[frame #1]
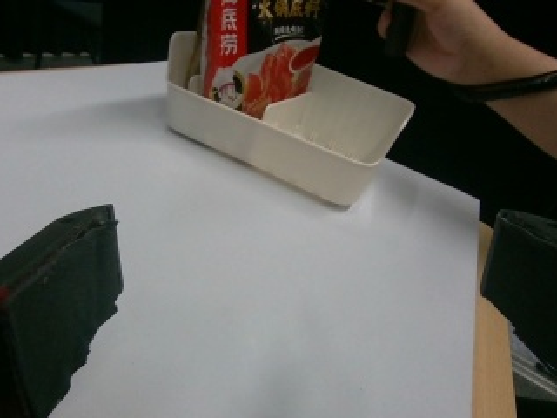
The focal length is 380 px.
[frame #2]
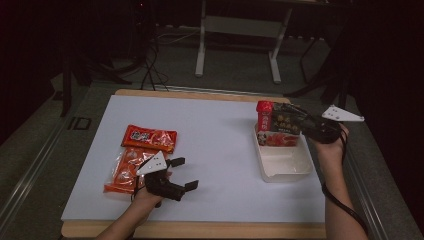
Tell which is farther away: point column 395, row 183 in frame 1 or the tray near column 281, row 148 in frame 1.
point column 395, row 183 in frame 1
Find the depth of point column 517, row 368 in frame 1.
about 1184 millimetres
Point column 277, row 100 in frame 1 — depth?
about 387 millimetres
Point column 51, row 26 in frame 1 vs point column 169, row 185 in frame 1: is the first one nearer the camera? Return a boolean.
false
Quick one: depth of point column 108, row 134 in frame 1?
about 344 millimetres
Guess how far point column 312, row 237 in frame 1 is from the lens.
about 305 millimetres
